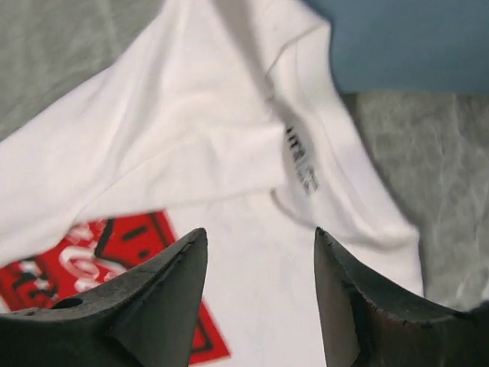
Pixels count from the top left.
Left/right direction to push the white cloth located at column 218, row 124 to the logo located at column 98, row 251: left.
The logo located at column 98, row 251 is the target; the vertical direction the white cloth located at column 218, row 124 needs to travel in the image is down.
